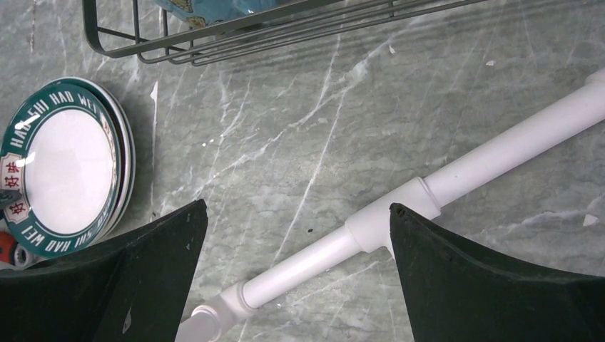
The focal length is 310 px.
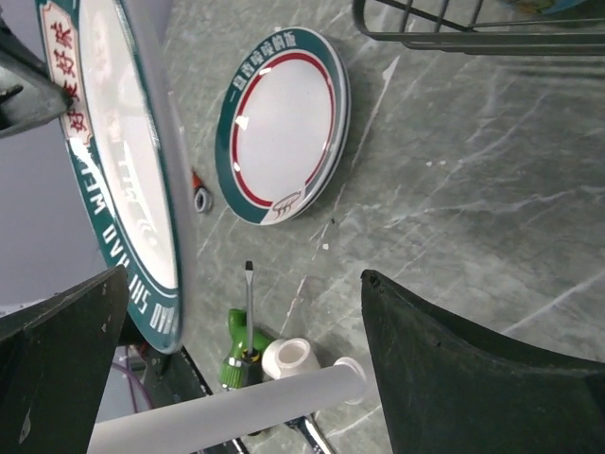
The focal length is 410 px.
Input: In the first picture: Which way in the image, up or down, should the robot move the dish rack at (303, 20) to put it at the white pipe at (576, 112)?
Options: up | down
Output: down
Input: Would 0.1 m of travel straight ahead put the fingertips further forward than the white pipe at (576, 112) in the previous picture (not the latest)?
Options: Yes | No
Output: Yes
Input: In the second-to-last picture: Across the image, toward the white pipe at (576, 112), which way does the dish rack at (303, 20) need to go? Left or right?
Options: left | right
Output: right
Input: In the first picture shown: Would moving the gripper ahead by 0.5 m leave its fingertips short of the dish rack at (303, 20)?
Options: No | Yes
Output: No
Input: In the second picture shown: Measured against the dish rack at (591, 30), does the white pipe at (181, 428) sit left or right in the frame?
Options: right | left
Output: left
